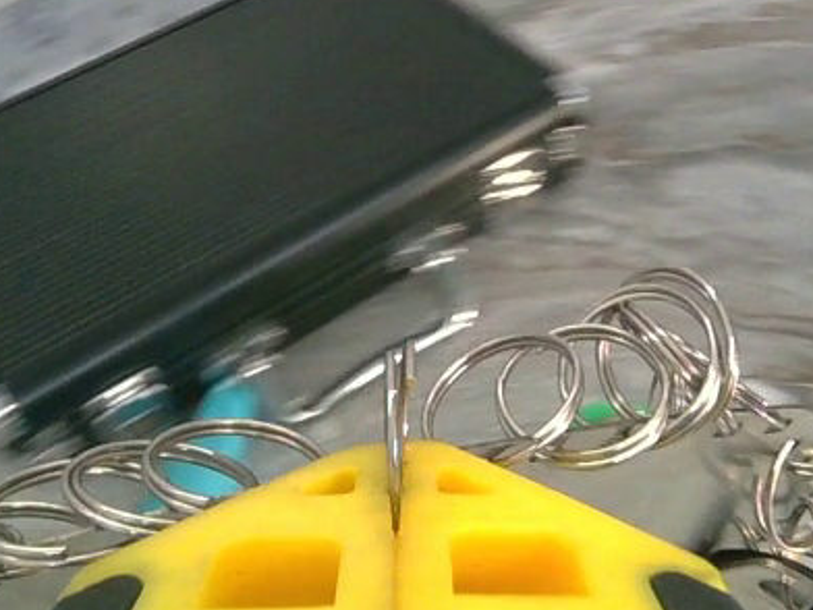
**What distance lies between the black case at (229, 175) and the tips of the gripper? Measure in meters. A rough figure will do.**
Right now, the black case at (229, 175) is 0.30 meters from the gripper tips.

